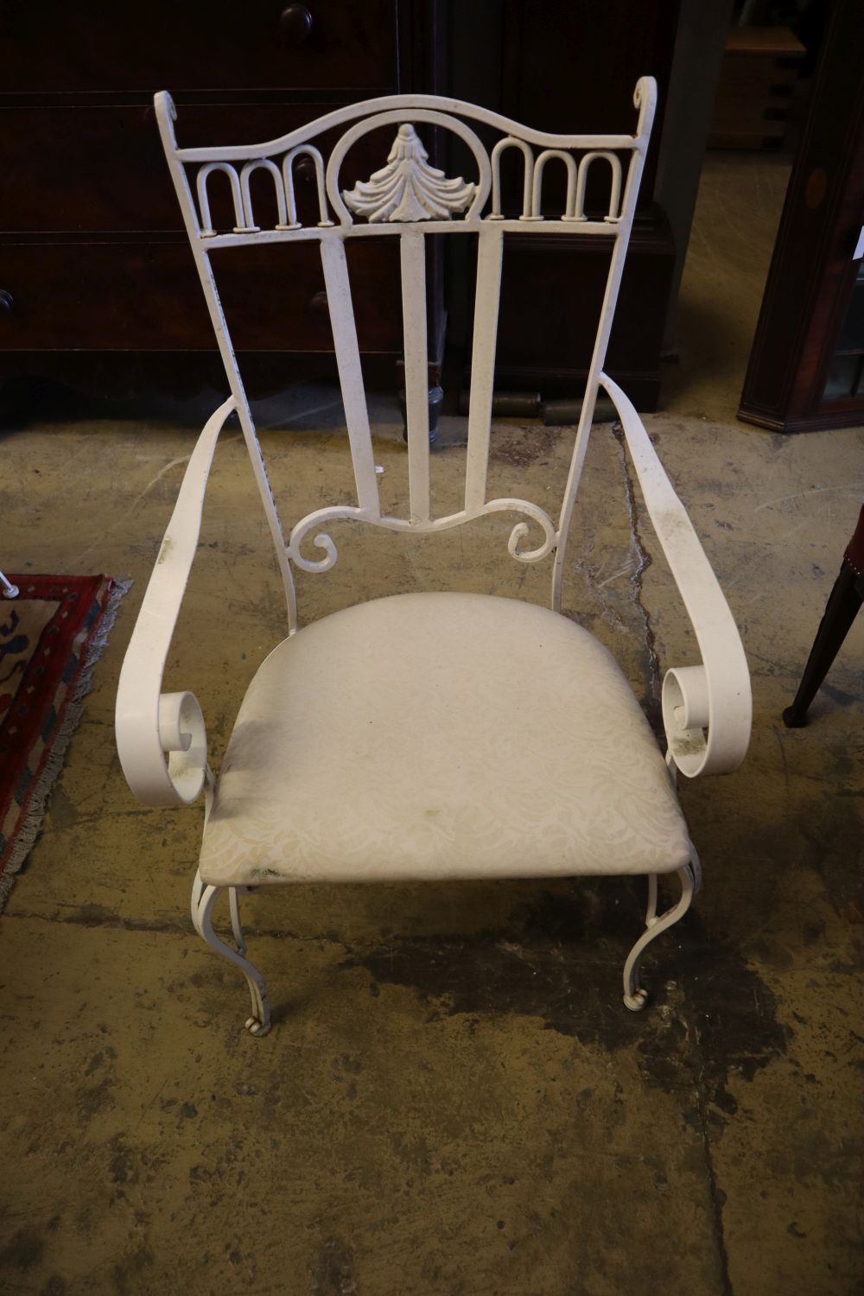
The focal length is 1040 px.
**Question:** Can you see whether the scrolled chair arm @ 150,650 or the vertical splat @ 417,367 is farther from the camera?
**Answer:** Looking at the scrolled chair arm @ 150,650 and the vertical splat @ 417,367, the one further back is the vertical splat.

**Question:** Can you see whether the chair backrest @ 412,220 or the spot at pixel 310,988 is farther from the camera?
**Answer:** Looking at the chair backrest @ 412,220 and the spot at pixel 310,988, the one further back is the spot at pixel 310,988.

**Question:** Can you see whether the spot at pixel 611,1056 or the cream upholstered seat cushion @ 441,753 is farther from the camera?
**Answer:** Looking at the spot at pixel 611,1056 and the cream upholstered seat cushion @ 441,753, the one further back is the spot at pixel 611,1056.

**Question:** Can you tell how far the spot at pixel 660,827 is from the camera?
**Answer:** The range from the camera to the spot at pixel 660,827 is 103.0 cm.

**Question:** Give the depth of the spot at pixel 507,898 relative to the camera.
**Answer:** The distance from the camera to the spot at pixel 507,898 is 143.0 cm.

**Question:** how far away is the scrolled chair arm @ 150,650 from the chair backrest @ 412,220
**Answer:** Measured in 3D, the distance from the chair backrest @ 412,220 to the scrolled chair arm @ 150,650 is 55.2 cm.

